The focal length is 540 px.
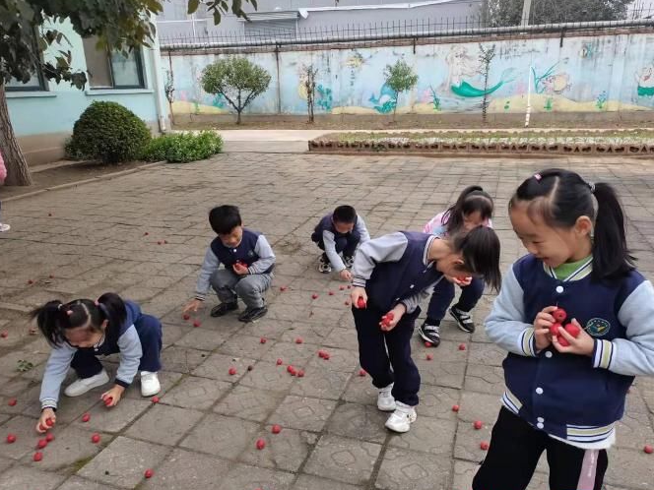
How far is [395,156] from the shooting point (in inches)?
506

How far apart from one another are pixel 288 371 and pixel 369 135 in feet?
40.9

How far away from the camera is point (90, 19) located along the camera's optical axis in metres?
4.00

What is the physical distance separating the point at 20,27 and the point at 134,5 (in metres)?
1.40

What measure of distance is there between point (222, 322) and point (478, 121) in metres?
19.1

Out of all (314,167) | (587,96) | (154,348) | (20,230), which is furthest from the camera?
(587,96)

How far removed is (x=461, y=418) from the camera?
296cm

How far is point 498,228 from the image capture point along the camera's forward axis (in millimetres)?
6803

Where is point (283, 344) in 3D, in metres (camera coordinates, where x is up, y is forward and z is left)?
(-0.73, 3.90, 0.32)

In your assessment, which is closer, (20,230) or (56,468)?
(56,468)

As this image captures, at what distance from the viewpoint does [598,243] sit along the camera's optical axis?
1585mm

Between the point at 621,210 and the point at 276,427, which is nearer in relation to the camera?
the point at 621,210

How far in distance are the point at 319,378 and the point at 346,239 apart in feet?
6.42

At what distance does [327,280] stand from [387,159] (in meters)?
7.75

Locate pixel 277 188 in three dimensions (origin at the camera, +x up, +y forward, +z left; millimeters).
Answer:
(1011, 9639, 889)

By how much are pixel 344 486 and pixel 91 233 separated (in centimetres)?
562

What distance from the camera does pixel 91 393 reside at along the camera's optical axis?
3.32m

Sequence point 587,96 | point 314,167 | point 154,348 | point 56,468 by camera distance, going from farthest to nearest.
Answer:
point 587,96 > point 314,167 > point 154,348 > point 56,468

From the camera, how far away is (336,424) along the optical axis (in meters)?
2.94

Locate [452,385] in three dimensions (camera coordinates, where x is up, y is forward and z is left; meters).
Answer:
(-0.87, 3.31, -0.78)

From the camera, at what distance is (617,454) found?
2.62 m

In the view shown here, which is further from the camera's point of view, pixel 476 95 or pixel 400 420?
pixel 476 95

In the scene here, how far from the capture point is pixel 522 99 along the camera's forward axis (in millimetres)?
21042
